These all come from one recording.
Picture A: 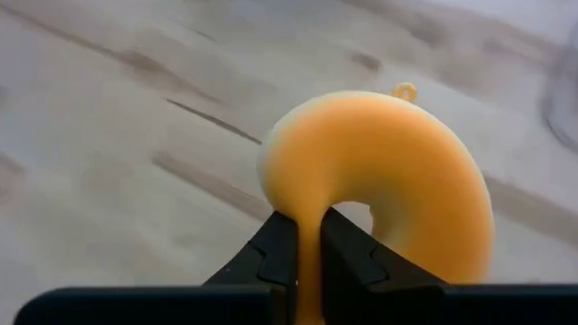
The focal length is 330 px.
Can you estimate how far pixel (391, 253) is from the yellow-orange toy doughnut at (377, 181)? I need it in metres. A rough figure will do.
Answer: 0.04 meters
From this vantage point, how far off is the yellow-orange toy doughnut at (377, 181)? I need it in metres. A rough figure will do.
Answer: 0.10 meters
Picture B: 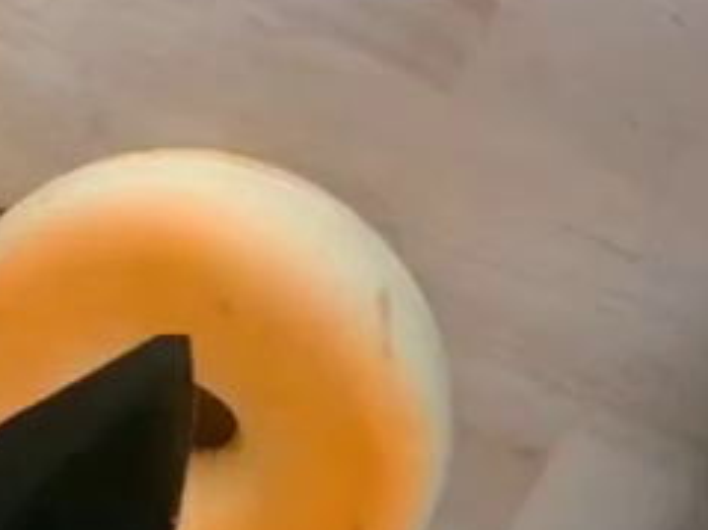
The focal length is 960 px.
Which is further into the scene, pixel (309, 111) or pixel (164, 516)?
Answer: Pixel (309, 111)
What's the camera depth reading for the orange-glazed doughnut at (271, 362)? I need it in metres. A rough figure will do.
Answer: 0.14 meters
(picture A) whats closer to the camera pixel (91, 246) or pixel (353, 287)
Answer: Pixel (353, 287)
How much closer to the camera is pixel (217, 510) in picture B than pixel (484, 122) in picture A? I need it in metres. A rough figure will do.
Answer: 0.07 meters
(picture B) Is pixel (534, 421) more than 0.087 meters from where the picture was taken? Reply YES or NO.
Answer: YES
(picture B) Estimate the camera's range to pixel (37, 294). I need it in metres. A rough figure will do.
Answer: 0.14 meters
